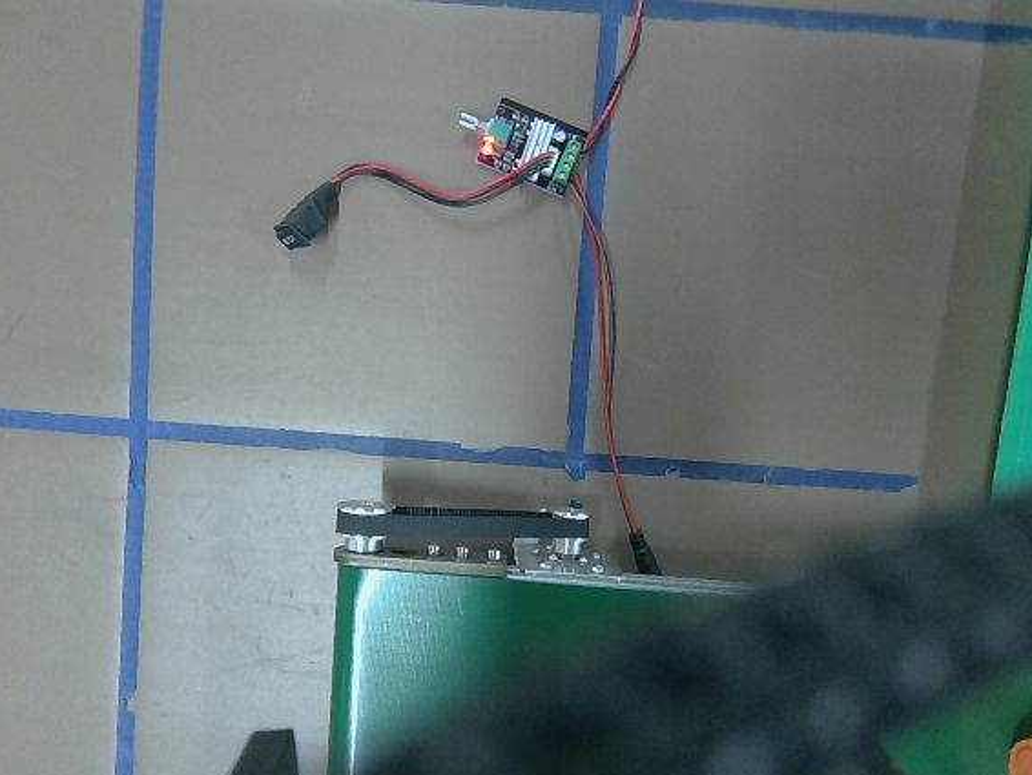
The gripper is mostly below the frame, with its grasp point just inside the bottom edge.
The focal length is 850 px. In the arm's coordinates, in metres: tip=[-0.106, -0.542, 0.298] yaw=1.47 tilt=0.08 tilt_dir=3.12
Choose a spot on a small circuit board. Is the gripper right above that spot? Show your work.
Small circuit board: at (520, 132)
Spot straight below the gripper: (516, 540)
Gap right in the image ≈ 0.006 m
Gap up in the image ≈ 0.207 m
Image right, in the arm's axes = (cos(yaw), sin(yaw)) = (cos(1.47), sin(1.47)) = (0.101, 0.995)
Image up, in the arm's axes = (-sin(yaw), cos(yaw)) = (-0.995, 0.101)
Move = gap right · image right + gap up · image up = 0.006 · (0.101, 0.995) + 0.207 · (-0.995, 0.101) = (-0.205, 0.027) m
New position = tip + move = (-0.106, -0.542) + (-0.205, 0.027) = (-0.311, -0.515) m
Distance to move = √((-0.205)² + 0.027²) = 0.207 m
Lined up (within 0.02 m)? 0.207 ≥ 0.02, so no
